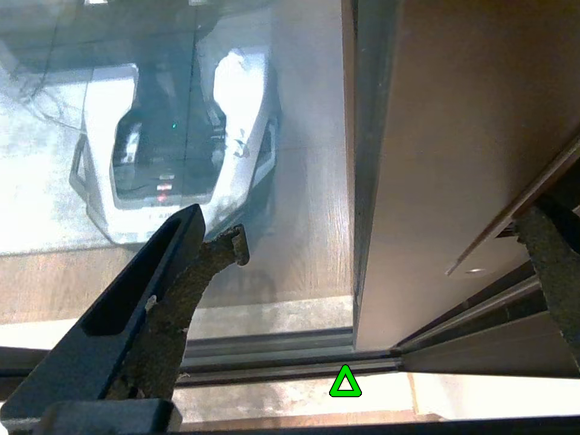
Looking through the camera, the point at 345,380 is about 110.6 centimeters away.
